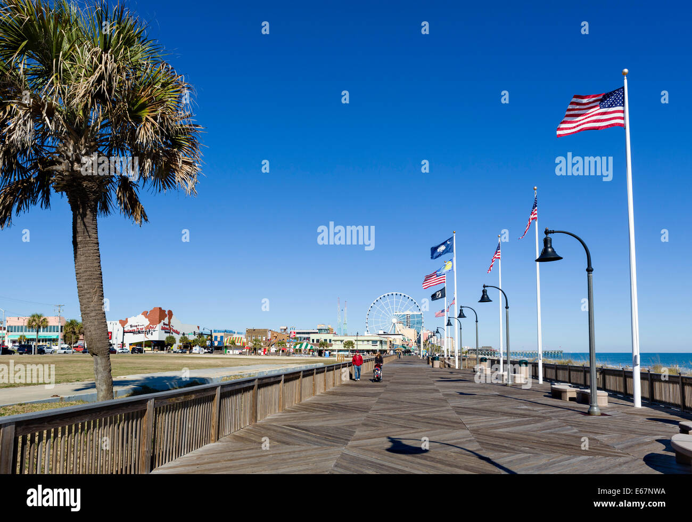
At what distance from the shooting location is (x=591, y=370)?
561 inches

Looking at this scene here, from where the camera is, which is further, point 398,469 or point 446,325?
point 446,325

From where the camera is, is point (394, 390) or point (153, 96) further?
point (394, 390)

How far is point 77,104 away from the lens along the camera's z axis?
9.39 meters

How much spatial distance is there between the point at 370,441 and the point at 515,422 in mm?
4320

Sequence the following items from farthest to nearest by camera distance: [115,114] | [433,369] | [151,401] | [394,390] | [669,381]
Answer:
[433,369], [394,390], [669,381], [115,114], [151,401]

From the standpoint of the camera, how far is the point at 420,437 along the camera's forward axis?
32.5ft

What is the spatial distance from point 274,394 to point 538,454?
6.63 m

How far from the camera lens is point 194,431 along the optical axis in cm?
830

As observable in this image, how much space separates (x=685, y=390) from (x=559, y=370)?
12155 millimetres

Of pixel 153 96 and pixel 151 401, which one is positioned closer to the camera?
pixel 151 401

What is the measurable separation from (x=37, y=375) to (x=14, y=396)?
15.3 m

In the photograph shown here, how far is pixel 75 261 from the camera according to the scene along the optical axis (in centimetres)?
1041

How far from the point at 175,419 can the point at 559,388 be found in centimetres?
1394

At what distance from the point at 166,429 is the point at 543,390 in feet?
58.6

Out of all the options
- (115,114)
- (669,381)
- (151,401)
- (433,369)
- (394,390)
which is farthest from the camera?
(433,369)

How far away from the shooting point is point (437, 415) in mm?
13227

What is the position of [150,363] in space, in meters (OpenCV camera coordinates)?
(-19.52, 10.17, 51.97)

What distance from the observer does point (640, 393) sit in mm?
15602

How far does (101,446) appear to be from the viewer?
5.93 metres

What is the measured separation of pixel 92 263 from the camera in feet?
34.1

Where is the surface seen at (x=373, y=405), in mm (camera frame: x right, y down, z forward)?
(819, 4300, 15555)
